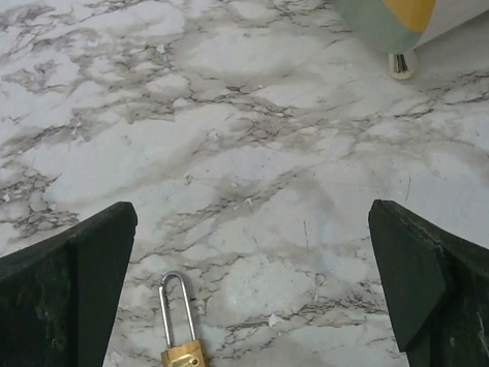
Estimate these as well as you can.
Give the straight-line distance between the small brass padlock and the tool tip. I need it in mm. Reply in plain English.

I'd put it at 183 mm.

